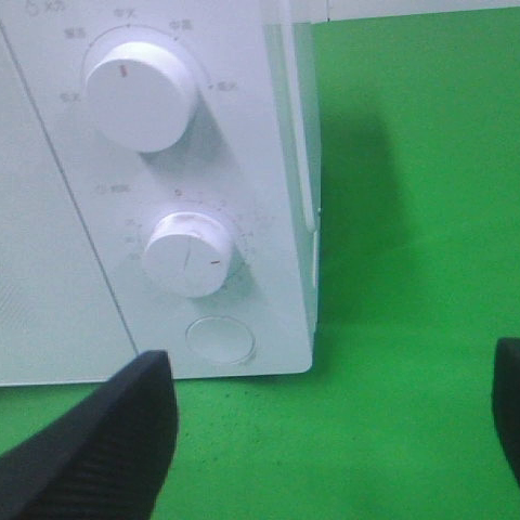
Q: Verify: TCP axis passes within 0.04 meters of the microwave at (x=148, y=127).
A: nope
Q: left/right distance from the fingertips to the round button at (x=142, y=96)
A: Roughly 6.3 centimeters to the left for the round button at (x=142, y=96).
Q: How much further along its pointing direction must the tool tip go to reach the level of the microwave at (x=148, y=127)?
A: Around 10.3 centimeters forward.
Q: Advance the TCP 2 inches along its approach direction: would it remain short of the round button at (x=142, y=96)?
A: yep
